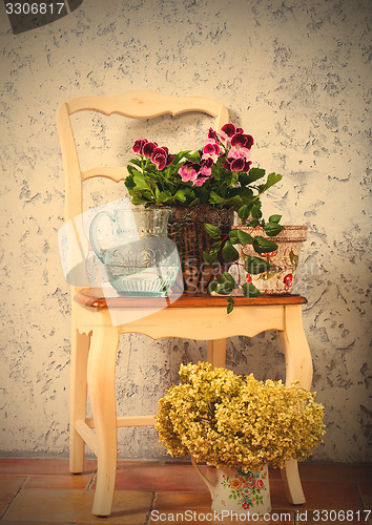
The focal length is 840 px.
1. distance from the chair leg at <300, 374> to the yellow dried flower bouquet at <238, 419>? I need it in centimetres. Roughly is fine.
22 centimetres
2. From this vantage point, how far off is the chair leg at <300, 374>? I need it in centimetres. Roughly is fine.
174 centimetres
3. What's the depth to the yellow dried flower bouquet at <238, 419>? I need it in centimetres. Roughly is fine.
158 centimetres
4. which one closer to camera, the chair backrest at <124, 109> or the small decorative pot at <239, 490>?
The small decorative pot
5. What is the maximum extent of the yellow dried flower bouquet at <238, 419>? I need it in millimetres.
314 millimetres
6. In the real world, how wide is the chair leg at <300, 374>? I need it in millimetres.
48 millimetres
